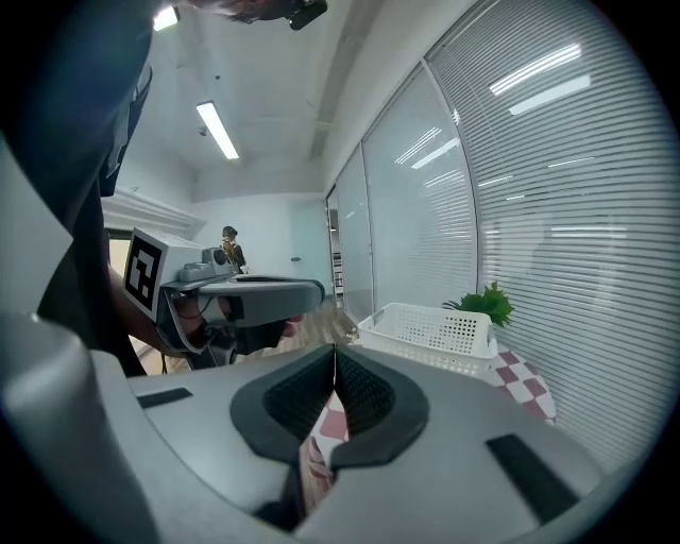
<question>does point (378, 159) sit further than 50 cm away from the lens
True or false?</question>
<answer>true</answer>
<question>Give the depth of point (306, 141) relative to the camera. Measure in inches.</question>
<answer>Its depth is about 105 in.</answer>
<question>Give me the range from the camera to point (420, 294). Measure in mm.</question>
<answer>1037 mm from the camera.</answer>
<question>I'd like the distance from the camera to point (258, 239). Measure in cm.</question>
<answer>It's roughly 314 cm from the lens.</answer>
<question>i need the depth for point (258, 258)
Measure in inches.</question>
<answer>Estimated at 125 in.</answer>
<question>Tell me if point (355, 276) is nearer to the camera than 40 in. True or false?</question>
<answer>false</answer>
